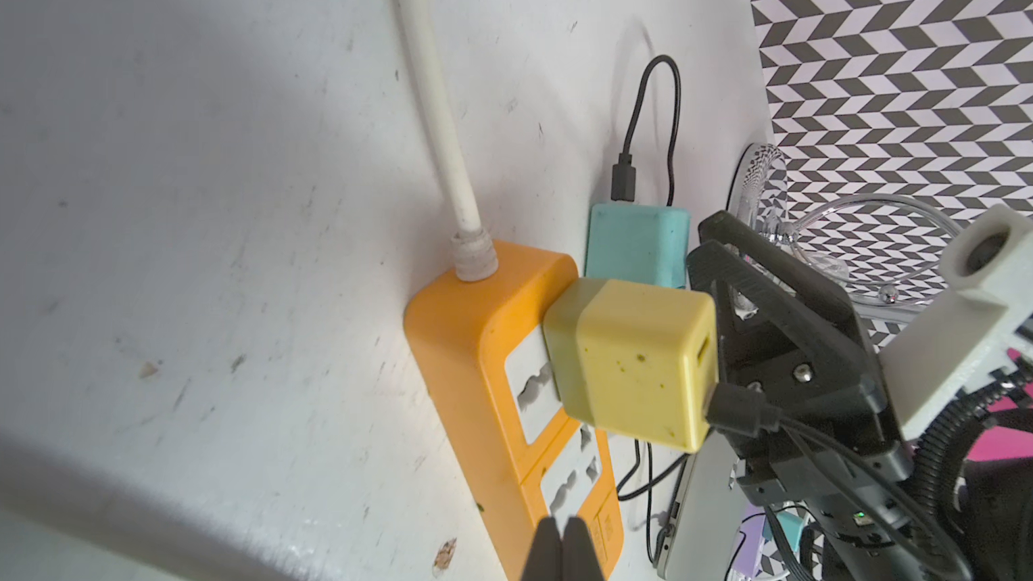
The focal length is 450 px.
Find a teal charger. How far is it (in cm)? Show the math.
Position in the image: (634, 235)
Edge pixels: (588, 238), (686, 248)
Size in pixels = sqrt((686 - 588)**2 + (248 - 238)**2) = 99 px
Physical size ~ 4.4 cm
Depth = focal length * physical size / size in pixels = 450 * 4.4 / 99 = 20.0 cm
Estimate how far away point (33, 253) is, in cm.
7.5
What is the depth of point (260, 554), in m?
0.110
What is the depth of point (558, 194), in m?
0.197
